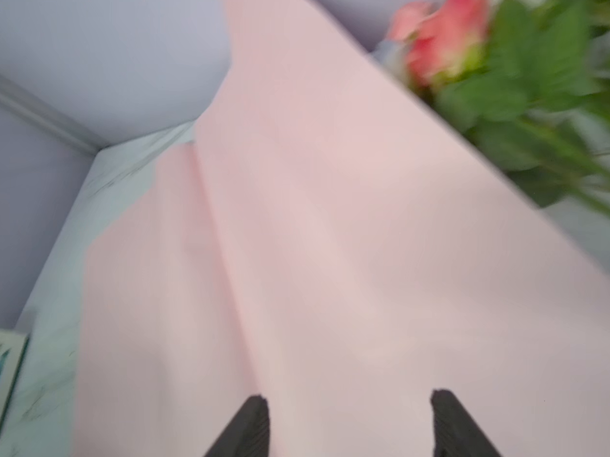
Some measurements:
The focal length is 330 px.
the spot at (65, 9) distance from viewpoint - 45.4 centimetres
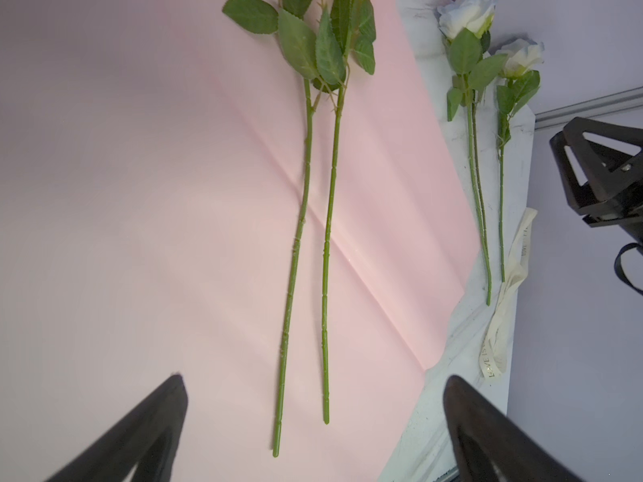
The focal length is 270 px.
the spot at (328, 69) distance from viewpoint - 23.8 centimetres
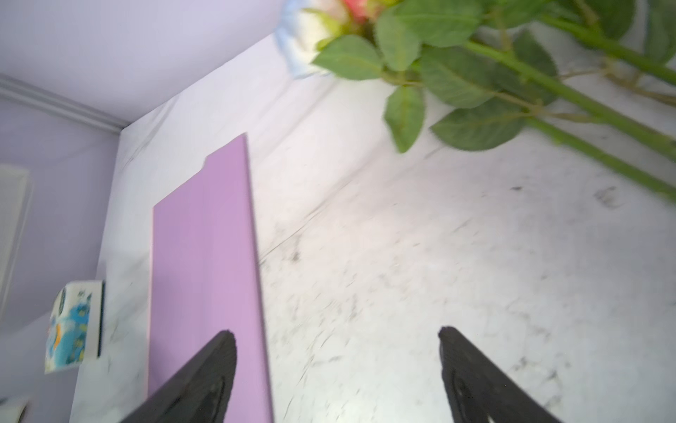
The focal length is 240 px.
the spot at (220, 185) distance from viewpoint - 31.3 centimetres
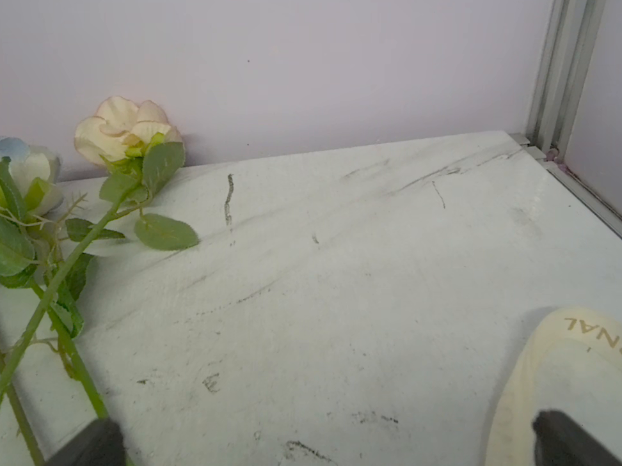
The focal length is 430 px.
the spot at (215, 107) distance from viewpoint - 39.7 centimetres
